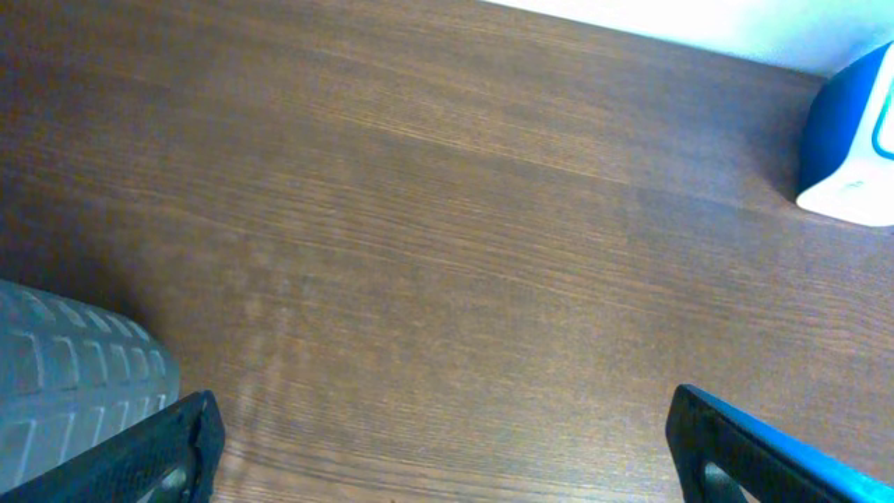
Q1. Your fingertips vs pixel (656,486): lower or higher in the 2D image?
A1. higher

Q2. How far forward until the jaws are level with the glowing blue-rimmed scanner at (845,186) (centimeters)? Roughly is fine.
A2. 27 cm

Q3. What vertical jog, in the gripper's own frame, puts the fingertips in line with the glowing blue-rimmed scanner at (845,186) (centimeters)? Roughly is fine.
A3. down by 4 cm

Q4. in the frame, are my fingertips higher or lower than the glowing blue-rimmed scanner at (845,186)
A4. lower

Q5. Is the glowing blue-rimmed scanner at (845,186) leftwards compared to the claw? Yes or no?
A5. no

